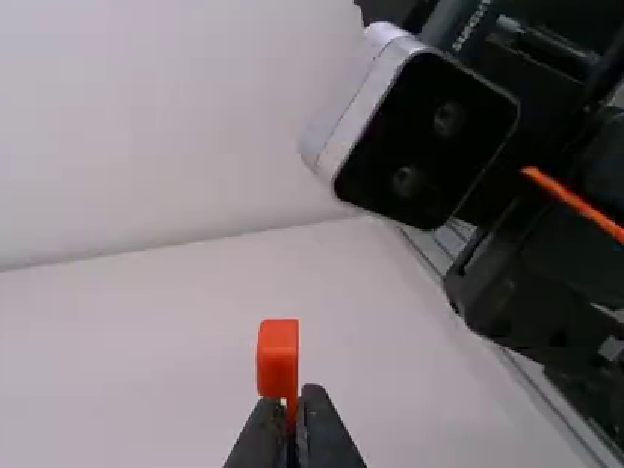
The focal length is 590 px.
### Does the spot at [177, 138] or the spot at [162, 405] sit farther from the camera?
the spot at [177, 138]

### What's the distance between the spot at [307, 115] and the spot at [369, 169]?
0.798 metres

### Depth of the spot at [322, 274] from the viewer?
0.869 metres

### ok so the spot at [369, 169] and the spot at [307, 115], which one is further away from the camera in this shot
the spot at [307, 115]

